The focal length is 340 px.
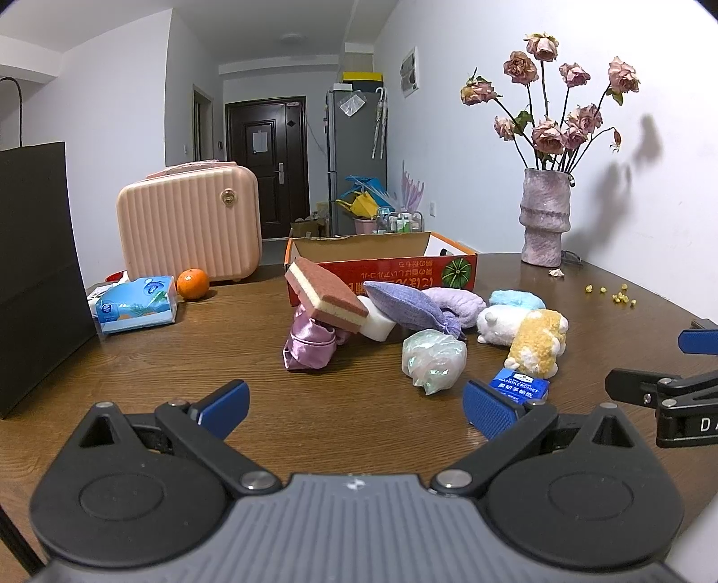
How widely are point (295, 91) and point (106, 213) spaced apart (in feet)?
10.359

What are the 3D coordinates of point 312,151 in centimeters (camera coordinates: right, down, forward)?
(-65.2, -215.7, 450.3)

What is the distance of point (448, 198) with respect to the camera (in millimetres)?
1795

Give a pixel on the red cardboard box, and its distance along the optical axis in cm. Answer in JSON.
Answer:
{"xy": [381, 264], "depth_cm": 53.0}

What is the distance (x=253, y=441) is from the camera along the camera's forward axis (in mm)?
262

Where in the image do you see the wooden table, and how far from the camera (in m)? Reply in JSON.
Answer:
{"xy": [156, 359], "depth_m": 0.379}

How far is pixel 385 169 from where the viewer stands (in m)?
3.072

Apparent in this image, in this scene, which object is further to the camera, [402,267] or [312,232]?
[312,232]

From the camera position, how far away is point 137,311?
440 mm

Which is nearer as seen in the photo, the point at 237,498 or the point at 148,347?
the point at 237,498

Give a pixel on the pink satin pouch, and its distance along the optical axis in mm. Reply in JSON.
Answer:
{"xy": [310, 345], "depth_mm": 345}

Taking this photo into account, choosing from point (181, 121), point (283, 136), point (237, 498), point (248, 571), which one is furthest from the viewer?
point (283, 136)

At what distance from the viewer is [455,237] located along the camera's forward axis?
176.1 centimetres

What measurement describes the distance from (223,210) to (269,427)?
1.509 feet

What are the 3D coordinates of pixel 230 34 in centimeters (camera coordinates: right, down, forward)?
(-141.1, -297.4, 266.7)

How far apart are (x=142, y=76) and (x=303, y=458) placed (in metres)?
3.198

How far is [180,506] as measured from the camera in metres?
0.046

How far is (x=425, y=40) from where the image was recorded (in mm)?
1675

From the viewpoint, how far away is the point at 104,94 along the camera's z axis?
189.5 cm

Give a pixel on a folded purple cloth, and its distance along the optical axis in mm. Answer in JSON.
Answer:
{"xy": [457, 300], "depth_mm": 432}

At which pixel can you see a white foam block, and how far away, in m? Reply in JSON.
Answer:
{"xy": [377, 323], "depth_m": 0.398}

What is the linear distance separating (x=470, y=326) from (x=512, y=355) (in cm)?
10.5
